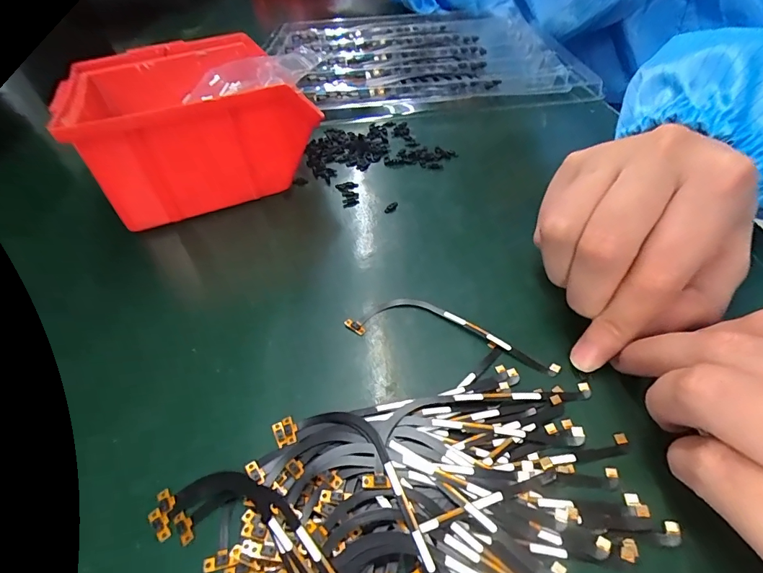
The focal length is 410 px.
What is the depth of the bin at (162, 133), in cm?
26.4
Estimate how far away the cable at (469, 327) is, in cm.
17.4
